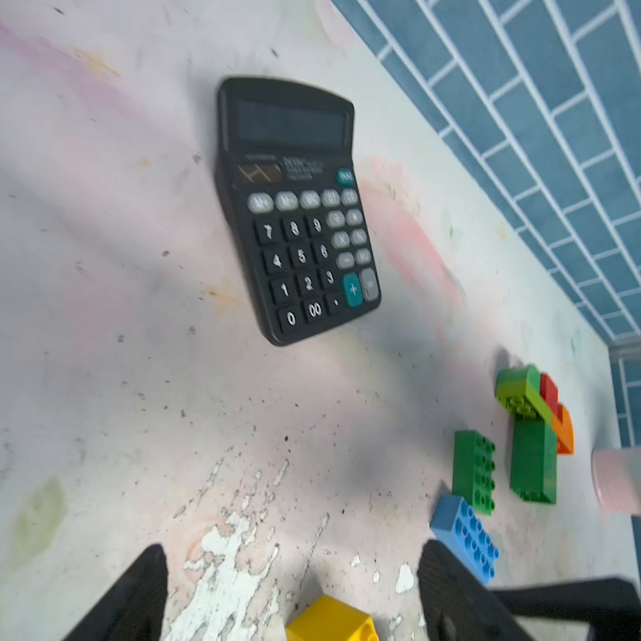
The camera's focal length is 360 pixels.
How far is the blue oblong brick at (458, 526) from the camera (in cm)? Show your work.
Physical size ≈ 6.8 cm
Edge pixels: (437, 505), (494, 562)
Size in the image = √((494 - 437)² + (562 - 505)²) = 81 px
Distance = focal length · physical size / size in the image = 360 · 6.8 / 81 = 30.2 cm
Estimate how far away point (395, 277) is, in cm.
32.9
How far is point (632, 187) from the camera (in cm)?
48.3
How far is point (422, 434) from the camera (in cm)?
30.9
